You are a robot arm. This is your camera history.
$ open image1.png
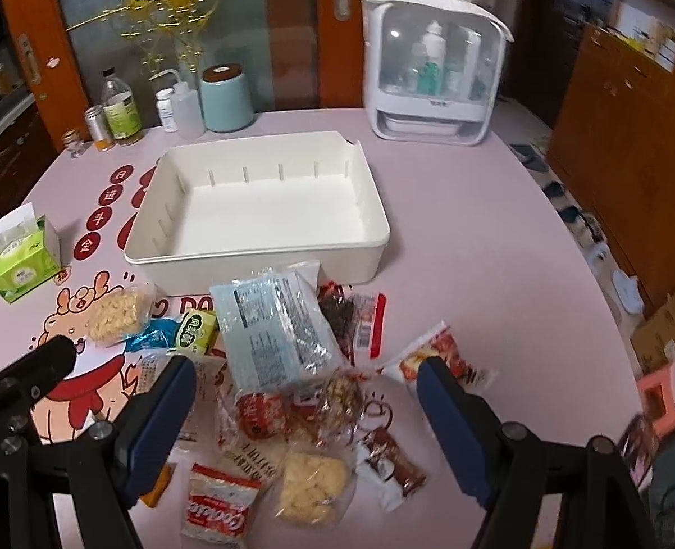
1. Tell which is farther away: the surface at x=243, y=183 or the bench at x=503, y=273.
Farther: the surface at x=243, y=183
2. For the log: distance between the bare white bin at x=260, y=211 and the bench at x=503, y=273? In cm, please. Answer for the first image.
About 38.0cm.
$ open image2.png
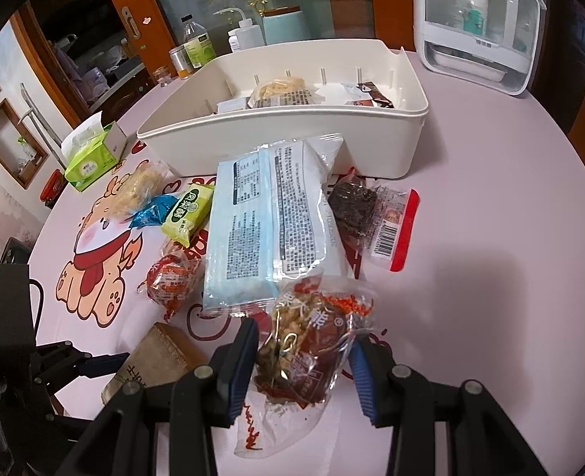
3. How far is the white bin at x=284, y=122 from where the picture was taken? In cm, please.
The white bin at x=284, y=122 sits about 19.9cm away.
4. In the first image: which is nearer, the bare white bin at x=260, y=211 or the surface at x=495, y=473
Pretty sure it's the surface at x=495, y=473.
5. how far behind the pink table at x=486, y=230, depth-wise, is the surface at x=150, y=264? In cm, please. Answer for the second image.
5.6cm behind.
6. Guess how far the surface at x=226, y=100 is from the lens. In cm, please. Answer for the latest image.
Estimated at 40.1cm.
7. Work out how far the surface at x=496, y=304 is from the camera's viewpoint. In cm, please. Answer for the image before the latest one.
The surface at x=496, y=304 sits about 42.9cm away.
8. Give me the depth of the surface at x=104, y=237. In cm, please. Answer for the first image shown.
Approximately 47.7cm.
